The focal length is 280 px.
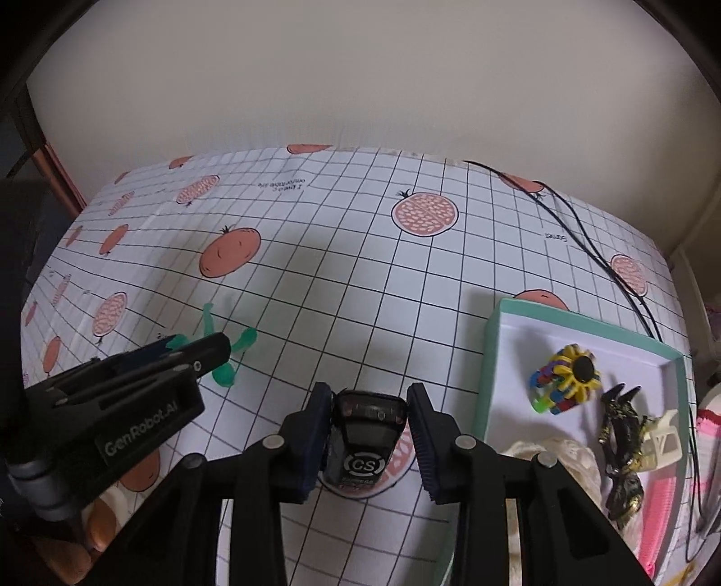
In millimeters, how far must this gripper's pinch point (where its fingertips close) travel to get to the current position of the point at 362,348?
65

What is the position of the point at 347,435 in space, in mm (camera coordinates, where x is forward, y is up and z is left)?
(106, -48, 7)

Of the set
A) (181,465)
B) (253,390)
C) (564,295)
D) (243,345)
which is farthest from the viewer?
(564,295)

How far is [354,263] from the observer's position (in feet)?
0.750

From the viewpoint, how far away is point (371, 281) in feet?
0.717

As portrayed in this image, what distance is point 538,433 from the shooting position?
149mm

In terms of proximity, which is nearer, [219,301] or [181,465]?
[181,465]

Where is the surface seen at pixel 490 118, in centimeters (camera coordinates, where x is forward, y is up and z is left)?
(26.5, 26.0, -16.2)

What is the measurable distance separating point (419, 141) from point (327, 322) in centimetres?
30.1

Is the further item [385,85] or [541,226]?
[385,85]

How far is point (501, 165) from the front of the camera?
1.034 feet

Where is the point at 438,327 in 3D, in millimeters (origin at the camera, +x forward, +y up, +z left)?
(196, -7, -53)

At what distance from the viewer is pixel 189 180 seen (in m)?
0.341

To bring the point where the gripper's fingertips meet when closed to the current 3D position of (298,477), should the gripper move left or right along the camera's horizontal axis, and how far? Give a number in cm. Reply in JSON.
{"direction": "left", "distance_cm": 2.0}

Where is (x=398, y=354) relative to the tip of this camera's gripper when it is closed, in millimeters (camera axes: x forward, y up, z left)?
(59, 12, -22)

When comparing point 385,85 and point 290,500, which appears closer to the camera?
point 290,500

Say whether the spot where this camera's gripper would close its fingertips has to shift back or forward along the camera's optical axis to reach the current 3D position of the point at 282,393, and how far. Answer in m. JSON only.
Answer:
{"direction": "forward", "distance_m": 0.050}

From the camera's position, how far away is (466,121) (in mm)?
281

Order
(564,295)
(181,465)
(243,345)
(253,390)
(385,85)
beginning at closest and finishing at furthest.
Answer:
(181,465)
(243,345)
(253,390)
(564,295)
(385,85)

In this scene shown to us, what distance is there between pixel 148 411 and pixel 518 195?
1.199 ft

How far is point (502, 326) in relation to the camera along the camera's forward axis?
0.611ft

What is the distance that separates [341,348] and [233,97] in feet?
1.502

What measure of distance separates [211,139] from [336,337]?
483 mm

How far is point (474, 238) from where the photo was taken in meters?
0.237

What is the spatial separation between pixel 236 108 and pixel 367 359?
46.7cm

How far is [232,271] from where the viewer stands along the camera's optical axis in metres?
0.235

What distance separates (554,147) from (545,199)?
0.302 feet
